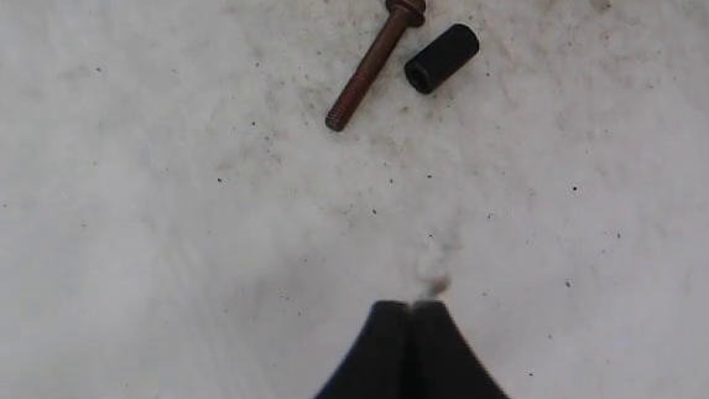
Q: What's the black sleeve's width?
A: 17 mm or so.
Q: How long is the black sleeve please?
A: I'd guess 38 mm.
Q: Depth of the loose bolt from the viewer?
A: Its depth is about 275 mm.
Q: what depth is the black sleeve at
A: The camera is 278 mm from the black sleeve.
